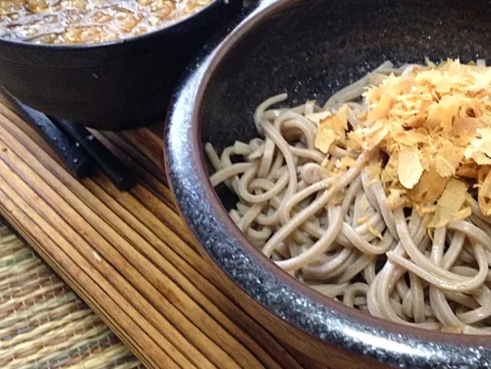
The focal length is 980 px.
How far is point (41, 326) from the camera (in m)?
0.34
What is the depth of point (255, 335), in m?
0.33
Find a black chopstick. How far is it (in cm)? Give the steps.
Position in the image: (99, 154)
Endpoints: (52, 119), (133, 187)
Size in the image = √((133 − 52)² + (187 − 119)²) = 106 px
Physical size ≈ 4.0 cm
Depth = focal length × physical size / size in the image = 980 × 4.0 / 106 = 37.0 cm
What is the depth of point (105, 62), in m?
0.34
